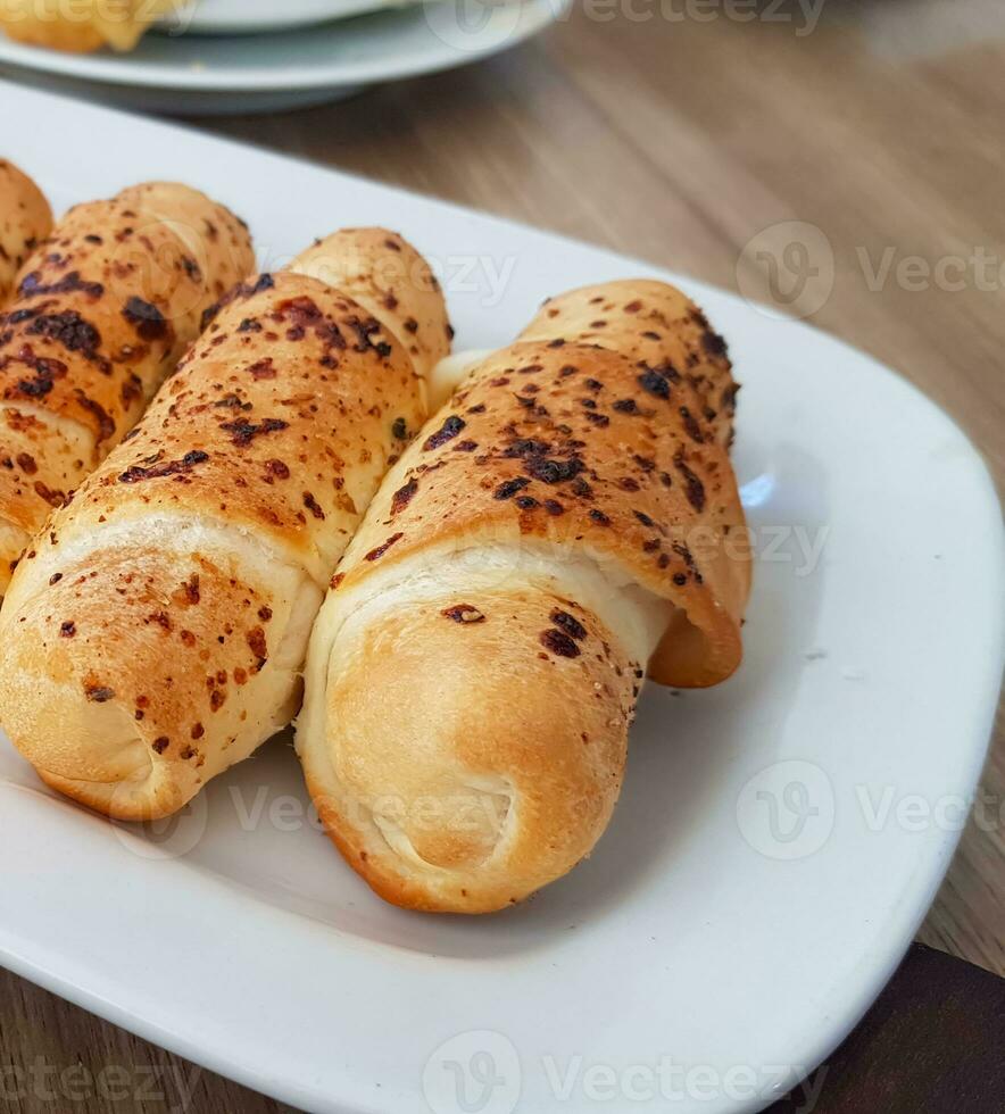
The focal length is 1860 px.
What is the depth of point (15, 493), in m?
0.283
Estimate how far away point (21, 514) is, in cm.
28.3
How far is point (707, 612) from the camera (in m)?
0.275
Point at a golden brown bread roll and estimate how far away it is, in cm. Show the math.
Position in the image: (520, 615)
Opposite edges: (388, 897), (674, 292)
Apparent size = √((674 - 388)² + (897 - 292)²) = 669 px
Physical size ≈ 9.5 cm
Distance = focal length · physical size / apparent size = 1860 · 9.5 / 669 = 26.4 cm
